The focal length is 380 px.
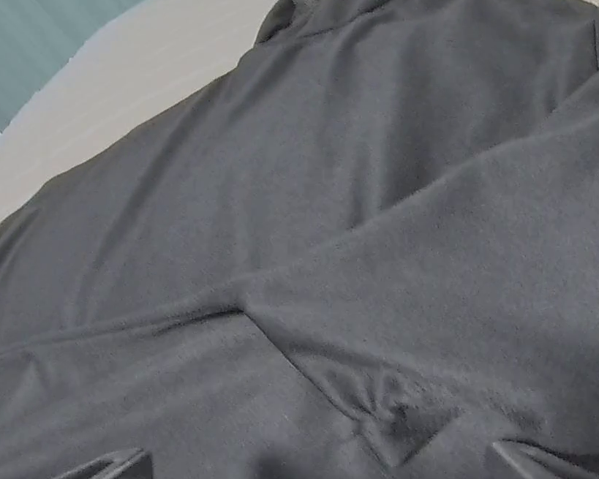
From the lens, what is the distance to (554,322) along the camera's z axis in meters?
0.095

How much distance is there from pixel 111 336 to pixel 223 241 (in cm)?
7.9

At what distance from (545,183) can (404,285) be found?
6.3 cm

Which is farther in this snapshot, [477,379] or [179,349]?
[179,349]

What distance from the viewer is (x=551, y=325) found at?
0.095m

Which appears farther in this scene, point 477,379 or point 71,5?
point 71,5

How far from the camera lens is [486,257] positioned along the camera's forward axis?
117mm

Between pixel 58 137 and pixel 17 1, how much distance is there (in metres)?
1.606

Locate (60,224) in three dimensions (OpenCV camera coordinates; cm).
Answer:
(-20.9, -1.5, 30.0)

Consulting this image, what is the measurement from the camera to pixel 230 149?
0.232 metres

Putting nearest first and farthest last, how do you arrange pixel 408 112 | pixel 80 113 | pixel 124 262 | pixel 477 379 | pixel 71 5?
pixel 477 379
pixel 408 112
pixel 124 262
pixel 80 113
pixel 71 5

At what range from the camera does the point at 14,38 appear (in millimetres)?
1520

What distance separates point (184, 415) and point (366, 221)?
4.12 inches

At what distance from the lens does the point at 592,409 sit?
0.259ft

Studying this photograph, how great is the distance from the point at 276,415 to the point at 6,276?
33.0 centimetres

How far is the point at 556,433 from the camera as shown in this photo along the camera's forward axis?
0.263 feet

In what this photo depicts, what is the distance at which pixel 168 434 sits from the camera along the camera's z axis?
0.435ft

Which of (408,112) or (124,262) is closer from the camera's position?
(408,112)

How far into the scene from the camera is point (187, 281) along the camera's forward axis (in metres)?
0.182

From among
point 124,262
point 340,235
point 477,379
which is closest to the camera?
point 477,379

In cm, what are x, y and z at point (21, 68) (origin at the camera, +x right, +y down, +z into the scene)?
(-147.9, -92.9, 166.6)

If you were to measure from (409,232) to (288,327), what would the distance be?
57mm

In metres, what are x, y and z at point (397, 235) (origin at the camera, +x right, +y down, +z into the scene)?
(0.036, -0.002, 0.138)
